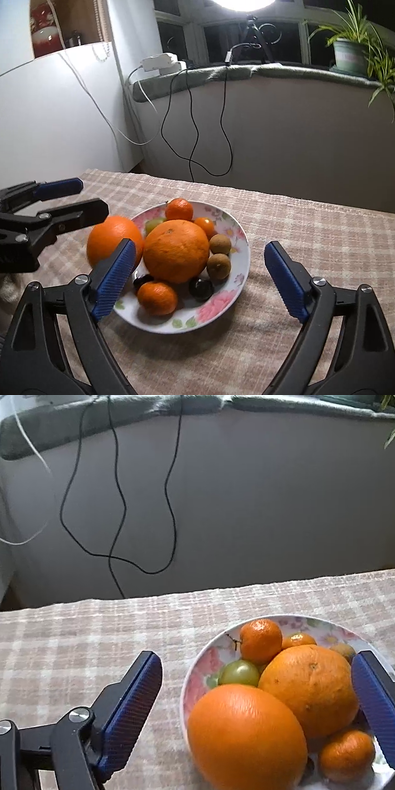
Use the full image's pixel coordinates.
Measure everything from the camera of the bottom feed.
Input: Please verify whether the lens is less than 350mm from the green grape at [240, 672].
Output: yes
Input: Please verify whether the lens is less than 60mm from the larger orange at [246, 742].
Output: no
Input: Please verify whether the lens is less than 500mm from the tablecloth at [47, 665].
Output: yes
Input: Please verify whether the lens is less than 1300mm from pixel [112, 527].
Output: yes
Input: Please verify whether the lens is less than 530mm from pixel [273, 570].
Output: no
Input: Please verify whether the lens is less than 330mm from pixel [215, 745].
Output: yes
